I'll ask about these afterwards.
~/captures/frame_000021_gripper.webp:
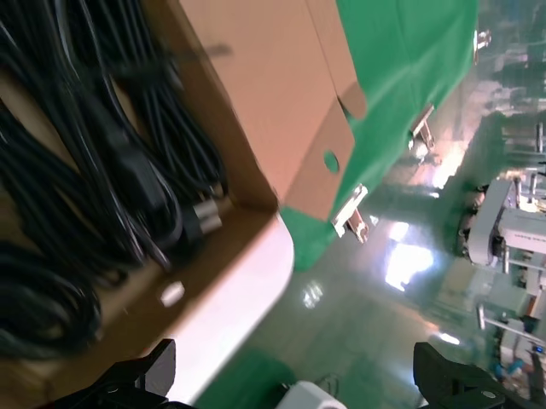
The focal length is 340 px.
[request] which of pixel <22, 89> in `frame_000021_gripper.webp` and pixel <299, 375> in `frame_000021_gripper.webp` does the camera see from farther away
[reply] Pixel <299, 375> in `frame_000021_gripper.webp`.
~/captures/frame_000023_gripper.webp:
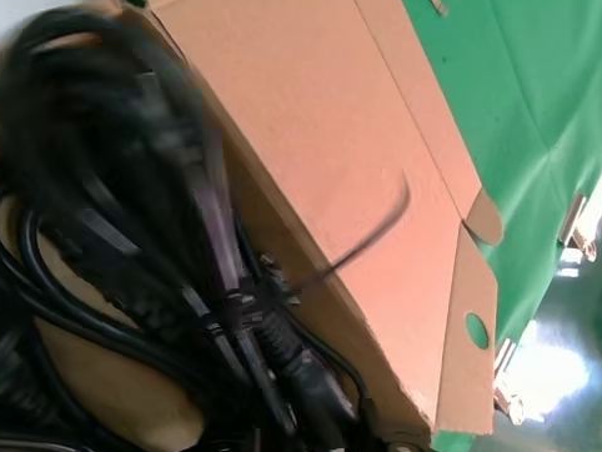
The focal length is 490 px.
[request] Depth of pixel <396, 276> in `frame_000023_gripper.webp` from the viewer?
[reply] Approx. 25.5cm.
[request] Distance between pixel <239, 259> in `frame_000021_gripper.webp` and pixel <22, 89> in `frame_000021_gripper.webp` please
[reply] Approx. 15.8cm.
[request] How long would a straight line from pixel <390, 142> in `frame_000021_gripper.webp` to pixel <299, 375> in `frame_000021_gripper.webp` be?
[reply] Approx. 33.8cm.
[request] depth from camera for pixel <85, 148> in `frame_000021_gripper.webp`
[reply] Approx. 14.9cm.
